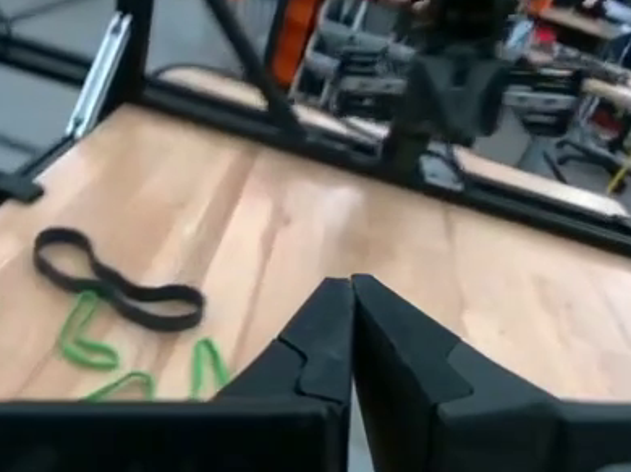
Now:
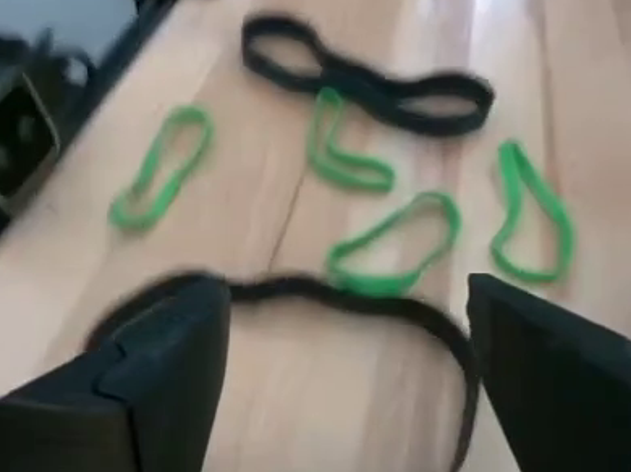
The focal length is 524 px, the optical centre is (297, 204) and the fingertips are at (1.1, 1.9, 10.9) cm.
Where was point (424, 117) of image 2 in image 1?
[153, 315]
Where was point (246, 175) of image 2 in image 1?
[4, 350]
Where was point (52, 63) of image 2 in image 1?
out of view
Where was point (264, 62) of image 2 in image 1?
[47, 265]
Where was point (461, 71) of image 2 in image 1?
[190, 284]
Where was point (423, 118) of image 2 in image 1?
[152, 317]
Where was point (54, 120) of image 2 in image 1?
out of view
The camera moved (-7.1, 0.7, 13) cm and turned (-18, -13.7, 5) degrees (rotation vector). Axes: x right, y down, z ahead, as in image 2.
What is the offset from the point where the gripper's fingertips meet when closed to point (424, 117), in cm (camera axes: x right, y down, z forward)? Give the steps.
Match in image 1: (153, 315)
Lens distortion: small
Without the rotation = (153, 315) rotated by (18, 13.7, -5) degrees = (287, 153)
Disparity in x = 287 - 424 = -137 px
Pixels from centre = 287 - 297 = -10 px
Depth = (focal length · move right - pixels from centre · move ahead) / disparity = (524 · (-7.1) - (-10) · 13) / (-137) = (-3720.4 - (-130)) / (-137) = -3590.4 / (-137) = 26.2 cm
Right of the camera = (x - centre x) · depth / focal length = (424 - 297) · 26.2 / 524 = 6.4 cm
Down from the camera = (y - centre y) · depth / focal length = (117 - 204) · 26.2 / 524 = -4.4 cm
Offset = (right, down, depth) - fingertips = (6.4, -4.4, 26.2) - (1.1, 1.9, 10.9) = (5.3, -6.3, 15.3) cm
Would the fingertips close on that exact spot? no
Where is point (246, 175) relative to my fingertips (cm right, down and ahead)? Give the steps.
Match in image 1: (4, 350)
Lens distortion: small
Without the rotation = (4, 350) rotated by (18, 13.7, -5) degrees = (165, 192)
Disparity in x = 165 - 246 = -81 px
Pixels from centre = 165 - 297 = -132 px
Depth = (focal length · move right - pixels from centre · move ahead) / disparity = (524 · (-7.1) - (-132) · 13) / (-81) = (-3720.4 - (-1716)) / (-81) = -2004.4 / (-81) = 24.7 cm
Right of the camera = (x - centre x) · depth / focal length = (246 - 297) · 24.7 / 524 = -2.4 cm
Down from the camera = (y - centre y) · depth / focal length = (175 - 204) · 24.7 / 524 = -1.4 cm
Offset = (right, down, depth) - fingertips = (-2.4, -1.4, 24.7) - (1.1, 1.9, 10.9) = (-3.5, -3.3, 13.8) cm
Would the fingertips close on that exact spot? no
